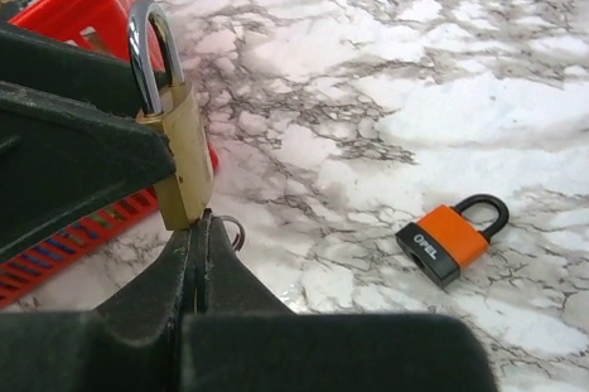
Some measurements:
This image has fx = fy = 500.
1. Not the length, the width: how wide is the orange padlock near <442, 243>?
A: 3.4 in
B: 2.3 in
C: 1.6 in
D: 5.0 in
C
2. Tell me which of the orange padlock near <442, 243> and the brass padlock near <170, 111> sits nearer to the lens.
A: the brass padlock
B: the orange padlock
A
